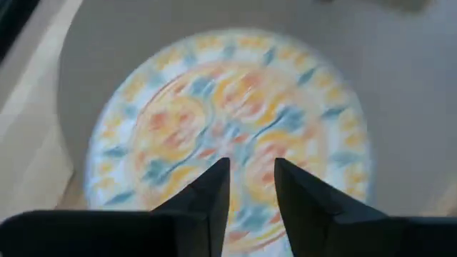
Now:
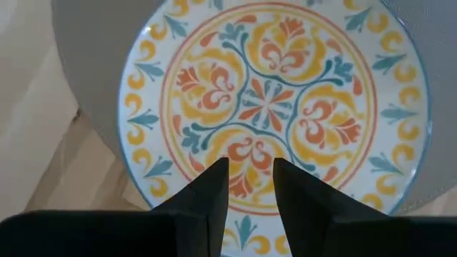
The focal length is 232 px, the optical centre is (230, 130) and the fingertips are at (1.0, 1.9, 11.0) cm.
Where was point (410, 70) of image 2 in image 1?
[354, 118]
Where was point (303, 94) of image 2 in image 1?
[257, 138]
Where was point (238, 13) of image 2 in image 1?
[208, 68]
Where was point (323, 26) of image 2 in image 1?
[277, 81]
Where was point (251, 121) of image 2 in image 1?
[209, 159]
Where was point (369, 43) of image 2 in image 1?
[317, 96]
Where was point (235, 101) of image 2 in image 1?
[196, 141]
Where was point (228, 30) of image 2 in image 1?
[198, 81]
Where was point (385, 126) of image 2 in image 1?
[335, 169]
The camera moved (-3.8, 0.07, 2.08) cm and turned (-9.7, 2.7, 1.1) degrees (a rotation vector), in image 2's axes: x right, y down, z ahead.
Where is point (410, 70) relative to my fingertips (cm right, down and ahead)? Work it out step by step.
Same point in image 1: (354, 118)
Lens distortion: small
Without the rotation = (354, 118) rotated by (9.7, -2.7, -1.1) degrees = (342, 76)
Shift in x = 342 − 410 = -68 px
Pixels from centre = 342 − 230 = 112 px
Depth = (focal length × move right − pixels from centre × move ahead) / shift = (232 × (-3.8) − 112 × 2.08) / (-68) = (-881.6 − 232.96) / (-68) = -1114.56 / (-68) = 16.4 cm
Right of the camera ≈ 12.9 cm
Down from the camera ≈ -4.4 cm
From the fingertips = (right, down, depth) − fingertips = (12.9, -4.4, 16.4) − (1.0, 1.9, 11.0) = (11.9, -6.3, 5.4) cm
Is that point where the fingertips would close? no
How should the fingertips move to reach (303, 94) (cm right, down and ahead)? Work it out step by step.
Same point in image 1: (257, 138)
Lens distortion: small
Without the rotation = (257, 138) rotated by (9.7, -2.7, -1.1) degrees = (246, 98)
Shift in x = 246 − 303 = -57 px
Pixels from centre = 246 − 230 = 16 px
Depth = (focal length × move right − pixels from centre × move ahead) / shift = (232 × (-3.8) − 16 × 2.08) / (-57) = (-881.6 − 33.28) / (-57) = -914.88 / (-57) = 16.1 cm
Right of the camera = (x − centre x) × depth / focal length = (303 − 230) × 16.1 / 232 = 5.1 cm
Down from the camera = (y − centre y) × depth / focal length = (94 − 130) × 16.1 / 232 = -2.5 cm
From the fingertips = (right, down, depth) − fingertips = (5.1, -2.5, 16.1) − (1.0, 1.9, 11.0) = (4.1, -4.4, 5.1) cm
Is that point where the fingertips would close? no
